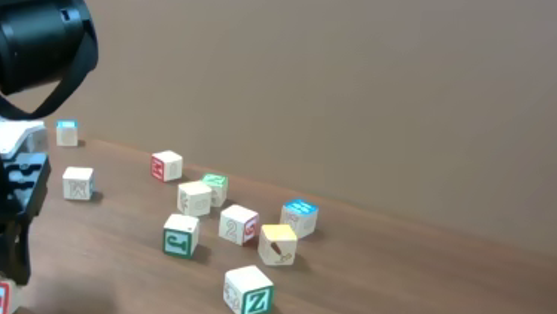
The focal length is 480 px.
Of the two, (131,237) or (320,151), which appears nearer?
(131,237)

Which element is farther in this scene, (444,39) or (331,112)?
(331,112)

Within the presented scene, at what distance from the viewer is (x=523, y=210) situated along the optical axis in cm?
58.3

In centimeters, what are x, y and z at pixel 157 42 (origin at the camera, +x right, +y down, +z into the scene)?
(-17.0, -16.0, 67.3)

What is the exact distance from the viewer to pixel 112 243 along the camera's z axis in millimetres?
469

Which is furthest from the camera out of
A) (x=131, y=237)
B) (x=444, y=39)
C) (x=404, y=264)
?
(x=444, y=39)

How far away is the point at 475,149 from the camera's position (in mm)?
582

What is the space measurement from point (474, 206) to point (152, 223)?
14.92 inches

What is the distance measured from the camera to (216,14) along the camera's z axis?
0.633 meters

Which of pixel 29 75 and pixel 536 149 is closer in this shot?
pixel 29 75

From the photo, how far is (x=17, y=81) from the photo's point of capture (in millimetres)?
260

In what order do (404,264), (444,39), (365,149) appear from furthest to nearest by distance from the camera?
(365,149) > (444,39) > (404,264)

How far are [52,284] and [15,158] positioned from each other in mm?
134

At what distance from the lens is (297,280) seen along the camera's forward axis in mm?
457

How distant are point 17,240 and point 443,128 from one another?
0.469 metres

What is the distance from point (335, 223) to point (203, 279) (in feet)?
0.671

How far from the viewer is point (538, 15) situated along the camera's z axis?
0.527 m

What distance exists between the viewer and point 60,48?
0.270 m

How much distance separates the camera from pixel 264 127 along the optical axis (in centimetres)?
65.7

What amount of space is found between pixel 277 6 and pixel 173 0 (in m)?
0.146

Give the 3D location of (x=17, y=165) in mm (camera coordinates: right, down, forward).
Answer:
(-178, 6, 312)

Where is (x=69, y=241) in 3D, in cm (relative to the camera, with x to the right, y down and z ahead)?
(-20.9, 8.5, 46.0)

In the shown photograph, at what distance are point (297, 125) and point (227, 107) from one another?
10.1cm
